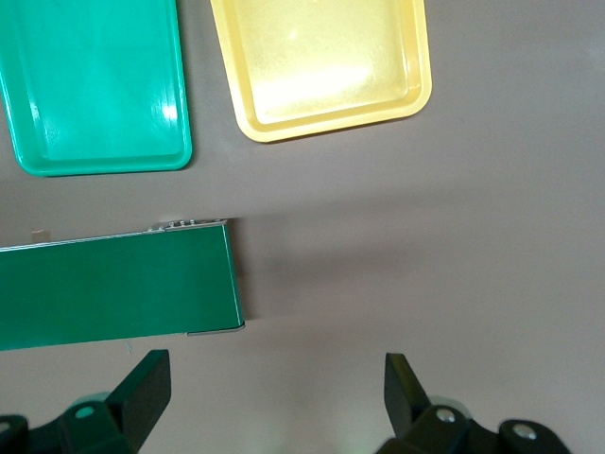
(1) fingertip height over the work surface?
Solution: approximately 0.394 m
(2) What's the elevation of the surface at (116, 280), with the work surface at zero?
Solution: approximately 0.071 m
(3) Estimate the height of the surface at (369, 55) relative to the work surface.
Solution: approximately 0.000 m
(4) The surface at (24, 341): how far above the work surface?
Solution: approximately 0.073 m
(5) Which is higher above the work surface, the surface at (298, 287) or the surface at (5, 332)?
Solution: the surface at (5, 332)
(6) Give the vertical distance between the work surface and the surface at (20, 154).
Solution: approximately 0.025 m
